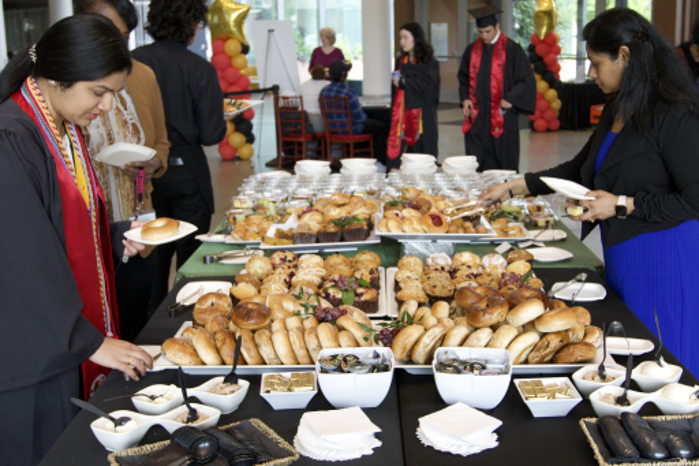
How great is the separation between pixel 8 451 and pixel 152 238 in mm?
602

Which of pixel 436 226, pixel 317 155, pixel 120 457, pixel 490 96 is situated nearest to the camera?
pixel 120 457

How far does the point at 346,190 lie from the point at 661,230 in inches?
67.8

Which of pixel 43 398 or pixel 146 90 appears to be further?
pixel 146 90

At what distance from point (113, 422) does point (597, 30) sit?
1.65m

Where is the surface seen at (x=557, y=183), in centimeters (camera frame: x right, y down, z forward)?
(64, -15, 230)

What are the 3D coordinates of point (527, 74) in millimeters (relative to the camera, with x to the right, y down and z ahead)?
(1305, -1160, 5468)

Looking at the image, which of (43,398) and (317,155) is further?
(317,155)

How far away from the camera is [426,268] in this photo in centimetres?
229

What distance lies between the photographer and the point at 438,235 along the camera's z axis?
2734 millimetres

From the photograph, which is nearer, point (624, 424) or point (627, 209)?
point (624, 424)

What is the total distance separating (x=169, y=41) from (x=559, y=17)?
1156 cm

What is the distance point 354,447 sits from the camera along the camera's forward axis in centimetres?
134

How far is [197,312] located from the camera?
194 centimetres

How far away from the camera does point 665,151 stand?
2134mm

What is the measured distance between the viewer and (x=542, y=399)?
1.42 metres

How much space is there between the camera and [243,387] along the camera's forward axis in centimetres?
154

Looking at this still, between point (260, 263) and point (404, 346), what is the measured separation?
74cm

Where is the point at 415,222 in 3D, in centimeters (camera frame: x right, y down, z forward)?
(24, -4, 279)

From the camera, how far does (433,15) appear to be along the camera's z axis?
1551cm

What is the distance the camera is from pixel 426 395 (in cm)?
156

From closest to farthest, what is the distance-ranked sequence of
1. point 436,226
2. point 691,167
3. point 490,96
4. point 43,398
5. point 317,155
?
point 43,398
point 691,167
point 436,226
point 490,96
point 317,155

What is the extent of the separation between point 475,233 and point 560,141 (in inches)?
327
